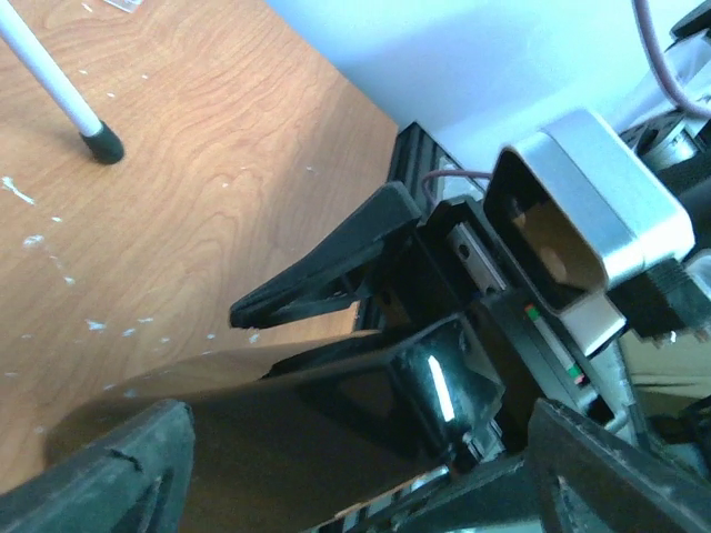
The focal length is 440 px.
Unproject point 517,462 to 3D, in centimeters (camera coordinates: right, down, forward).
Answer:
(4.8, 5.7, 12.6)

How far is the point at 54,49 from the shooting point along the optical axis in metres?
0.309

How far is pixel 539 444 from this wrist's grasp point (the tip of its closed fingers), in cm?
3.8

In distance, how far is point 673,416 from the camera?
234.6cm

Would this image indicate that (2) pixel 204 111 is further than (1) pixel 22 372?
Yes

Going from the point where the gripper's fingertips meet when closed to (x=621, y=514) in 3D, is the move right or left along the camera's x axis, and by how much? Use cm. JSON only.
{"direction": "right", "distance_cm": 3.8}

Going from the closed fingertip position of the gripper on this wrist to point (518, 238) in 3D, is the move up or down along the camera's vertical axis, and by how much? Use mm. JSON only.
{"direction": "up", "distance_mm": 44}

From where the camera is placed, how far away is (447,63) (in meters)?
0.603

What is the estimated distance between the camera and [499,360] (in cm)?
14.6

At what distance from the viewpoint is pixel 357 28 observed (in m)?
0.588

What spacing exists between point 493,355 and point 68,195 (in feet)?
0.863

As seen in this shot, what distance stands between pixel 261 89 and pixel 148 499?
44.1 centimetres

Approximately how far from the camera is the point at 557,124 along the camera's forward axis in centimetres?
10.6

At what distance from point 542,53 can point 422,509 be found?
2.032 ft

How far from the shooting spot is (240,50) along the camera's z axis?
1.506 feet

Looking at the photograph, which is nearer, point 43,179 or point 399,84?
point 43,179

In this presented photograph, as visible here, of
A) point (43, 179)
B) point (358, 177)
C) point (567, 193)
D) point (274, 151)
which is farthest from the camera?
point (358, 177)

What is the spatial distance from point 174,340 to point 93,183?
0.382 ft

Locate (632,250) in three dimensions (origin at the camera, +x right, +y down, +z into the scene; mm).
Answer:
(61, -4, 94)

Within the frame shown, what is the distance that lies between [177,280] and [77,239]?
6.2 centimetres

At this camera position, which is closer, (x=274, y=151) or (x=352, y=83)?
(x=274, y=151)

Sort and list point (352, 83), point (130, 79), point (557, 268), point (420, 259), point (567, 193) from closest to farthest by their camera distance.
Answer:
point (567, 193)
point (557, 268)
point (420, 259)
point (130, 79)
point (352, 83)

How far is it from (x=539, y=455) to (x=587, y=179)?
63 mm

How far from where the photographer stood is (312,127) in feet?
1.576

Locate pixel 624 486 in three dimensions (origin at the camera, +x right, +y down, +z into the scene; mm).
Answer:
(39, 32, 62)

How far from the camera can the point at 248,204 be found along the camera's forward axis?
1.189ft

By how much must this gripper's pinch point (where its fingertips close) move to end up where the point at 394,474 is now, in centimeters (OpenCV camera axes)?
(0.9, 1.4, 0.7)
